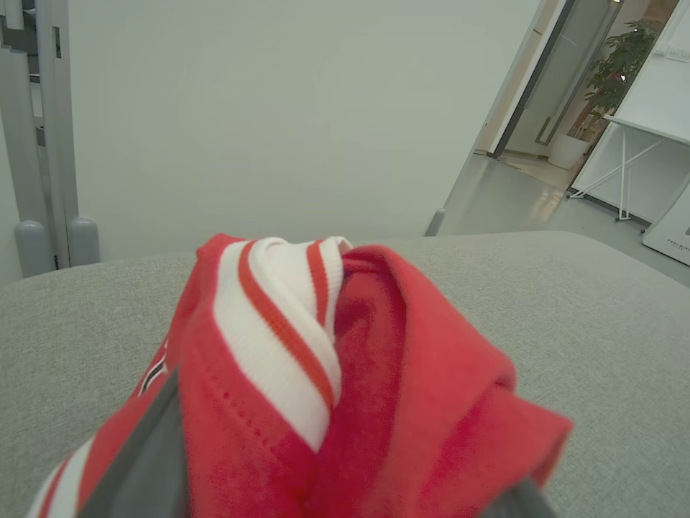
| spatial distance the doorway at (532, 108) to the spot at pixel (618, 397) | 423 cm. |
| sensor-to-doorway at (532, 108) distance | 382 cm. |
| depth reading for the spot at pixel (585, 185) | 321 cm. |
| depth of the spot at pixel (70, 393) | 17 cm. |
| the spot at pixel (603, 96) distance from viewpoint | 383 cm. |
| farther item, the spot at pixel (531, 366) vs the spot at pixel (617, 88) | The spot at pixel (617, 88). |
